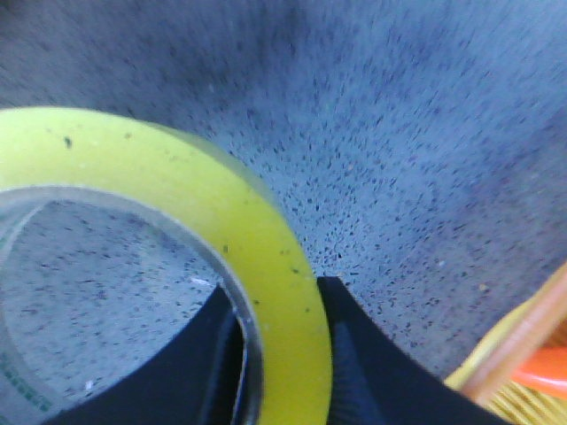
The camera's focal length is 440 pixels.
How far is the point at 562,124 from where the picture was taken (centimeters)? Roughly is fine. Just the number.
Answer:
22
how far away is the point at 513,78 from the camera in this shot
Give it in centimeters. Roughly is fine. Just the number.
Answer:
23
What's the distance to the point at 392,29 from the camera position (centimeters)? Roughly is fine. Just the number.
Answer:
24
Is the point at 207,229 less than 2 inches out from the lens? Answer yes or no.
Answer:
no
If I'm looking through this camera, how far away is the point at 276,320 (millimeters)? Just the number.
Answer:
86
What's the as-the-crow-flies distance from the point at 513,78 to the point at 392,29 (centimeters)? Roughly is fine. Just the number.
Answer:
7
